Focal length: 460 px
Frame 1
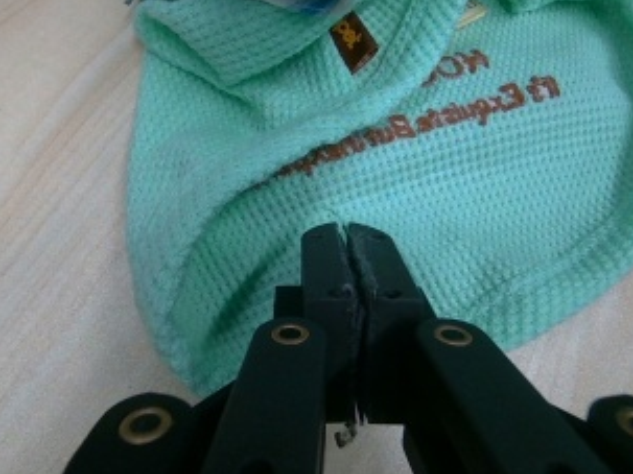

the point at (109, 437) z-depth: 5 centimeters
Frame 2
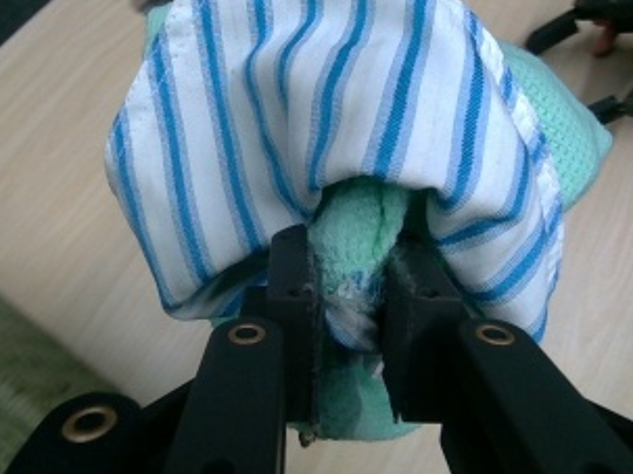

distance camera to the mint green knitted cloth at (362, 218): 9 centimeters
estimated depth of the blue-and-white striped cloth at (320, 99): 8 centimeters
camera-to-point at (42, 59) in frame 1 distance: 12 centimeters
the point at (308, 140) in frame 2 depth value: 8 centimeters
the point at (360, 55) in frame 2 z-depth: 8 centimeters
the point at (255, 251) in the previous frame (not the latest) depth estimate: 10 centimeters
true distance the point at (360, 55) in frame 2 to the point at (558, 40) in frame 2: 38 centimeters
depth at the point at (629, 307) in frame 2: 32 centimeters
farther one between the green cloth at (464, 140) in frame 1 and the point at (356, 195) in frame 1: The green cloth at (464, 140) in frame 1
